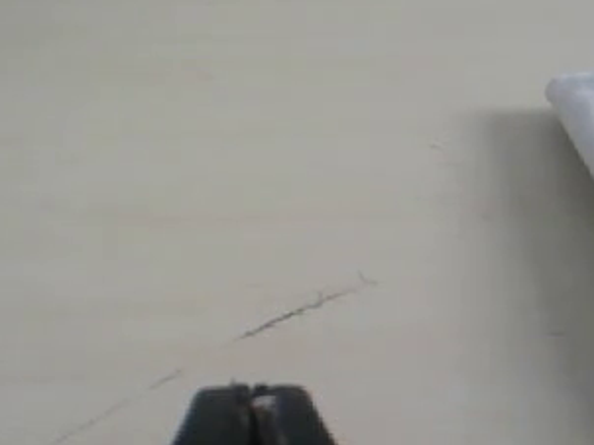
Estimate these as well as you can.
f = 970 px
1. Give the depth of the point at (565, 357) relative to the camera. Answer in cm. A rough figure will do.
Approx. 36 cm
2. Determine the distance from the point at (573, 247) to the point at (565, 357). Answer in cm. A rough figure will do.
Approx. 7 cm
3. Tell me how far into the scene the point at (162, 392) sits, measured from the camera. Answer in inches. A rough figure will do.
Approx. 14 in
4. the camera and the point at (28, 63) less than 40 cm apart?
No
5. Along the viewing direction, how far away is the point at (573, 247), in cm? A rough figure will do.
Approx. 41 cm
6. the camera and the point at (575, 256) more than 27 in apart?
No
